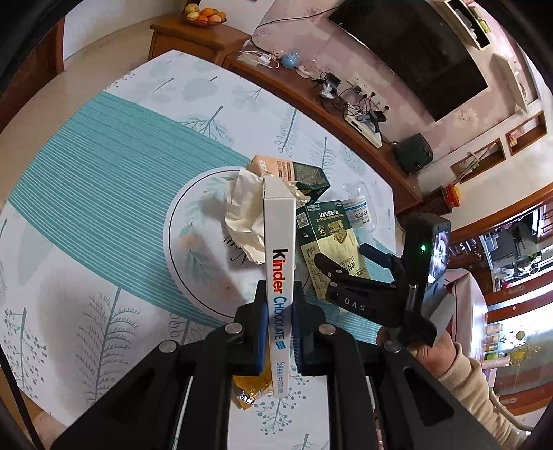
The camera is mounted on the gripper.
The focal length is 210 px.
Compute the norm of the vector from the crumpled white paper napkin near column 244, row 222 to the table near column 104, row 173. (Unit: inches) about 7.1 in
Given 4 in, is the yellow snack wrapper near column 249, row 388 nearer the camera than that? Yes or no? no
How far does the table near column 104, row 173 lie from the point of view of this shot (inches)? about 7.0 in
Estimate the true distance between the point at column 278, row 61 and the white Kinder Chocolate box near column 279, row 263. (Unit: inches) about 60.7 in
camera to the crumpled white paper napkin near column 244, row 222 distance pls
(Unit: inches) about 8.8 in
